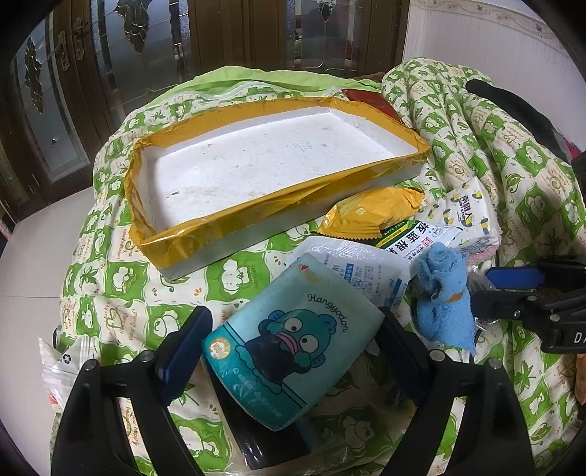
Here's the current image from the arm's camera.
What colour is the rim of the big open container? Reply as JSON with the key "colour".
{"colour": "gold"}

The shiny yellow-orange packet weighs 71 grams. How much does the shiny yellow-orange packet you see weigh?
The shiny yellow-orange packet weighs 71 grams.

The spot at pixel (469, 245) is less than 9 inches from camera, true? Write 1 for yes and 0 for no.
1

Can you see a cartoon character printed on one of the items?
Yes, one of the items has a cartoon character printed on it.

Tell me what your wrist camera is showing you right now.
I see a patterned green and white fabric with a large open white container resting on it. In front of the container are several small items, including a teal item with a cartoon character, a shiny yellow-orange packet and a fuzzy blue object. Dark wooden doors with glass panels stand in the background.

